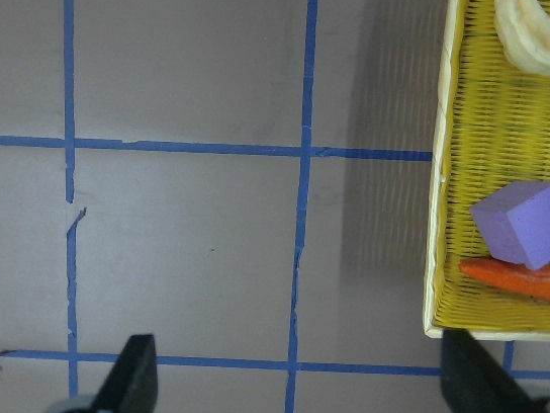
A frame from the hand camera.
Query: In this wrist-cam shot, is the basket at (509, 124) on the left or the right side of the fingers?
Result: right
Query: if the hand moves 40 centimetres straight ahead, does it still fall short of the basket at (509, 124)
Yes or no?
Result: no
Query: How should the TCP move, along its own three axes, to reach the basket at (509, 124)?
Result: 23.4 centimetres to the right, then 7.5 centimetres up, then 32.2 centimetres forward
